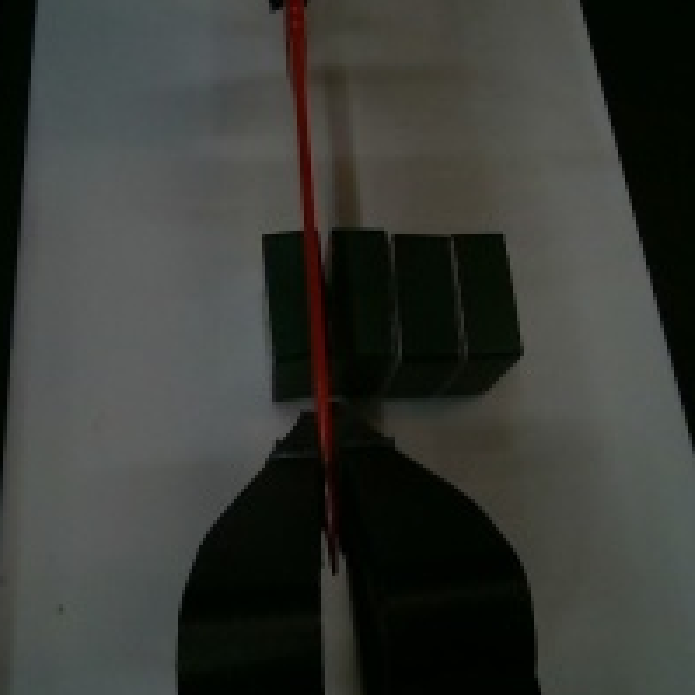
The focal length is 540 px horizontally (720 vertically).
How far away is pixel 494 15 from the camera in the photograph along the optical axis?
25.4 cm

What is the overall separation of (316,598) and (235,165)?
168mm

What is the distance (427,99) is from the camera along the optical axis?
0.779 feet

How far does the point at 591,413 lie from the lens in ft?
0.68

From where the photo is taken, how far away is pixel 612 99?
24.8cm

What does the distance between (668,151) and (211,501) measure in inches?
8.77

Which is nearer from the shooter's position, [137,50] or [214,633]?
[214,633]

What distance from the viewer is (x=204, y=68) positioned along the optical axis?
0.23 metres

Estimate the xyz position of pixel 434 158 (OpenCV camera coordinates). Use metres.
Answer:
(0.036, -0.060, 0.230)

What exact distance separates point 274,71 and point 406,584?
0.20 metres

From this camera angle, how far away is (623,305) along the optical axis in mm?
220

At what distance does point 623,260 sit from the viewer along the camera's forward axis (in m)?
0.23

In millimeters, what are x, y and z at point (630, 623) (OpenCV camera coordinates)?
(96, 71, 188)

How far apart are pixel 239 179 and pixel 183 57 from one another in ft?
0.17

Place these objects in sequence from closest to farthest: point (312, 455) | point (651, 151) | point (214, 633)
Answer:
point (214, 633)
point (312, 455)
point (651, 151)

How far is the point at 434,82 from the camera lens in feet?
0.79

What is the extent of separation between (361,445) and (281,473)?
19 mm

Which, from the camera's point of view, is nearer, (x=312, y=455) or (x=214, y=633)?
(x=214, y=633)

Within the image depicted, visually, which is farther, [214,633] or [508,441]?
[508,441]

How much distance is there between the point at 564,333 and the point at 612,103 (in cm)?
9.2

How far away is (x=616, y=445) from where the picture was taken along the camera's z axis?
20.4cm

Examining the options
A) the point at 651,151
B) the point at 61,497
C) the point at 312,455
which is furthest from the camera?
the point at 651,151

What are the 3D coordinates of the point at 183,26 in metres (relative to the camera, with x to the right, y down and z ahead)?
(-0.073, -0.106, 0.233)
